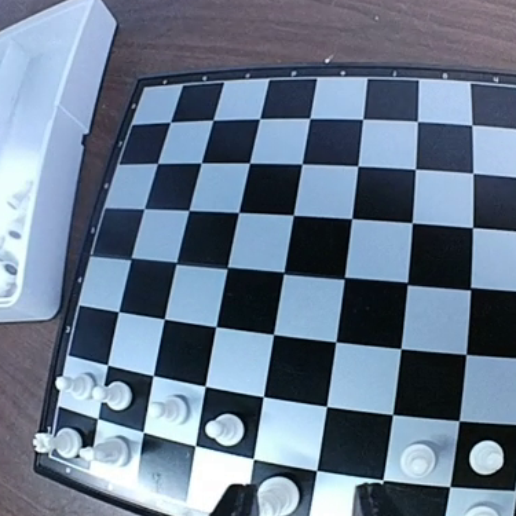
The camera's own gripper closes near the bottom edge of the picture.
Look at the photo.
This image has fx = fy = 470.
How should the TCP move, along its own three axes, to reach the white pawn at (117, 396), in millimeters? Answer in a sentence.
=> Measured from the fingertips in the gripper frame, the white pawn at (117, 396) lies 98 millimeters left, 74 millimeters down and 117 millimeters forward.
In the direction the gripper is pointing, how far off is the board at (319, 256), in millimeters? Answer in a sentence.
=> The approach depth from the fingertips to the board at (319, 256) is about 157 millimeters.
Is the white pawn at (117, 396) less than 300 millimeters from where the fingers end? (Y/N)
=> Y.
